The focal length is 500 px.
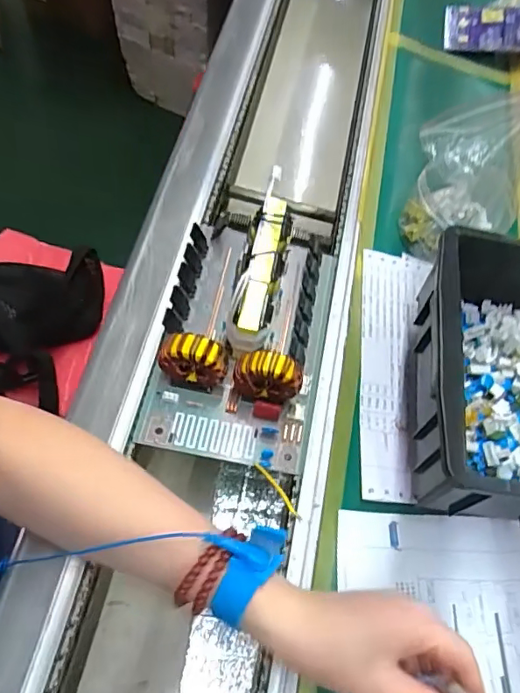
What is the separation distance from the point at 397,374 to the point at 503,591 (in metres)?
0.189

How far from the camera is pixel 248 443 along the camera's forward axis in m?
0.389

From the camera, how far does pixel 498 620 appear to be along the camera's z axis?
328 millimetres

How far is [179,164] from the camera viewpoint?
1.732 ft

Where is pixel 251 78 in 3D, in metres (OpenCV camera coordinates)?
(-0.005, -0.292, 0.611)

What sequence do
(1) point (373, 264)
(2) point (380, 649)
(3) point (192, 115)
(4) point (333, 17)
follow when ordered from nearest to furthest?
(2) point (380, 649)
(1) point (373, 264)
(3) point (192, 115)
(4) point (333, 17)

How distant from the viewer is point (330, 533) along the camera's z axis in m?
0.347

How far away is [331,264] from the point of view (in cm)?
49.3

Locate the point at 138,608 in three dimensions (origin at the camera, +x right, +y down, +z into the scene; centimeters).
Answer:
(-10.3, 22.7, 40.8)

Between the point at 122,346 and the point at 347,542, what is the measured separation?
22.8cm

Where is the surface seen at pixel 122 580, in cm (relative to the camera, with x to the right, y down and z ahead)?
(-11.8, 20.5, 41.6)

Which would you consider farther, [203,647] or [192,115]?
[192,115]

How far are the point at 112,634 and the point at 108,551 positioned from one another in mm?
184

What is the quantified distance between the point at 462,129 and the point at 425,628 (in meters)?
0.406

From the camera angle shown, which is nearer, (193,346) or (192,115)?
(193,346)

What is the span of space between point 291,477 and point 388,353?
5.57 inches

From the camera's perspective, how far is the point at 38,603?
1.014 feet

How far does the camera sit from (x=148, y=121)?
181.3cm

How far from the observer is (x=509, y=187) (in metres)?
0.494

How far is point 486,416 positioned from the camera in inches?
14.67

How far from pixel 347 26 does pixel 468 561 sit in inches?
36.56

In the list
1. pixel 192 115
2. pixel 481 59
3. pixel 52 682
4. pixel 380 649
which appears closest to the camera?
pixel 380 649
